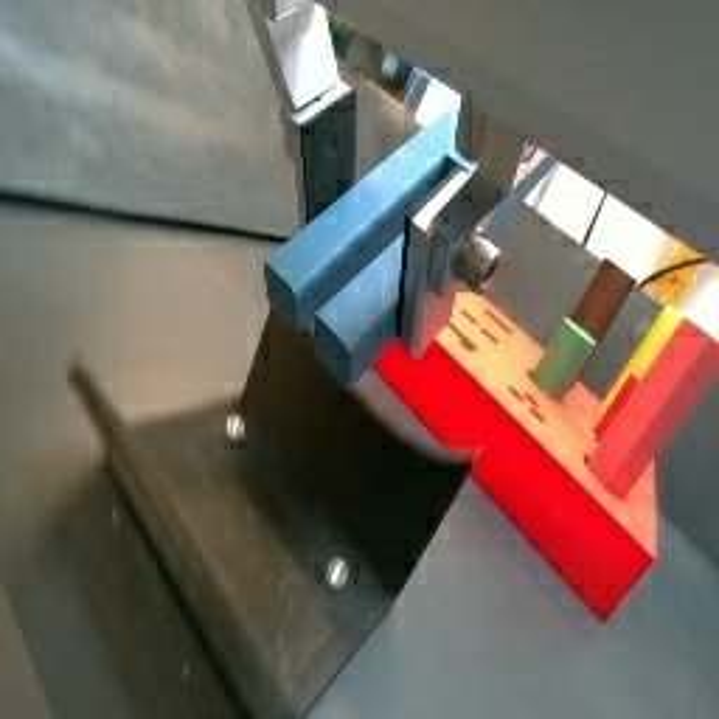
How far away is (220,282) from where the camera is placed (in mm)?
346

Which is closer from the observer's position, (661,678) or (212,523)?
(212,523)

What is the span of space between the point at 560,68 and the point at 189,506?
0.571 ft

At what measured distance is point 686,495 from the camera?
484mm

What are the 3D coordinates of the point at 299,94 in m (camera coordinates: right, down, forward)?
(-0.015, -0.058, 0.126)

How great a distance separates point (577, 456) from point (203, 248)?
1.063 ft

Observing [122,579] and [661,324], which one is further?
[661,324]

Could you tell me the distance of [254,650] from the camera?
0.157 m

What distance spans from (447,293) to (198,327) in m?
0.214

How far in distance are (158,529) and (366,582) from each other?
103 millimetres

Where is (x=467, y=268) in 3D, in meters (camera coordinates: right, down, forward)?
(0.029, -0.017, 0.109)

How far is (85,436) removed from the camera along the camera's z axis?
190 millimetres

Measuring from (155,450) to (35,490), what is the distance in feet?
0.147

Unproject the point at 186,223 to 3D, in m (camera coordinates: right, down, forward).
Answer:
(-0.143, -0.089, 0.381)

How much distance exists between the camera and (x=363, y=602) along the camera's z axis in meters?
0.196

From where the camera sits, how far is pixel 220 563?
0.173m

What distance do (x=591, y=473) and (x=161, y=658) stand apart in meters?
0.293

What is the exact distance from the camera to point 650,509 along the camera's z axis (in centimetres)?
32.6

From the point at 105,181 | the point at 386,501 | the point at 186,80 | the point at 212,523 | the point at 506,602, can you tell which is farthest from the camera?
the point at 186,80

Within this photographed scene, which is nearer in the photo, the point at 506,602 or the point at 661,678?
the point at 506,602

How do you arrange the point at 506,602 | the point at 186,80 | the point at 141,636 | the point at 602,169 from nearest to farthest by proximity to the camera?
the point at 602,169, the point at 141,636, the point at 506,602, the point at 186,80

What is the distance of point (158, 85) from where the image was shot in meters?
0.368

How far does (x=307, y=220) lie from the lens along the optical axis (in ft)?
0.472
